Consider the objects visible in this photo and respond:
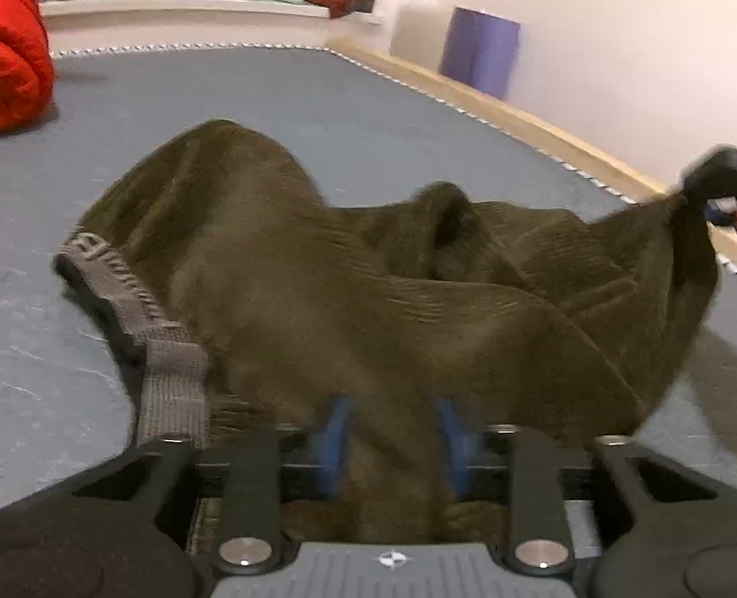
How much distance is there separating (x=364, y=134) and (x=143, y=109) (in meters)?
0.385

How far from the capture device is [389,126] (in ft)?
2.848

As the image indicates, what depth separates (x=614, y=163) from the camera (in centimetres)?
82.0

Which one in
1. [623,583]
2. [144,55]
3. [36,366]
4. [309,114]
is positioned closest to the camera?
[623,583]

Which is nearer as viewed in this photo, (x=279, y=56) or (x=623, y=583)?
(x=623, y=583)

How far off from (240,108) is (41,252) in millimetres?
511

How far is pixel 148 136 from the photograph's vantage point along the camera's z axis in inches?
26.05

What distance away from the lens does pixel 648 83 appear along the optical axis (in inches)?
40.19

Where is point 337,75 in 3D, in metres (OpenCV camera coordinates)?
(-0.081, -0.543, 1.139)

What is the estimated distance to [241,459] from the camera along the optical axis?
0.298 ft

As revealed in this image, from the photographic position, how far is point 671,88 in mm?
975

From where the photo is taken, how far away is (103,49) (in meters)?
1.061

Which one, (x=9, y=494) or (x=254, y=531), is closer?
(x=254, y=531)

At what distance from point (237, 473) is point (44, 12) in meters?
1.330

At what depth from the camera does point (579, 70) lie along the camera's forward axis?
1.165 meters

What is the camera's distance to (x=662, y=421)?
0.372 metres

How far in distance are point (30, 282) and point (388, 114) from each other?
738 millimetres

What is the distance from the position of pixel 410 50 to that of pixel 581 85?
0.598 meters

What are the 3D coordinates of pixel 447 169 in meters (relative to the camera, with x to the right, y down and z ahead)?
(0.119, -0.198, 0.742)

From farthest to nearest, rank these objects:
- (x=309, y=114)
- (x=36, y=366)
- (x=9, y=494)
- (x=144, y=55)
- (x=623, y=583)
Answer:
(x=144, y=55) > (x=309, y=114) > (x=36, y=366) > (x=9, y=494) > (x=623, y=583)

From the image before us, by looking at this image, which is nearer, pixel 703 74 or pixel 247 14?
pixel 703 74

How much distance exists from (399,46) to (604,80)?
71.7 centimetres

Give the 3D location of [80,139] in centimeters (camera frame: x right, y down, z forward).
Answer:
(-42.7, -22.9, 62.4)
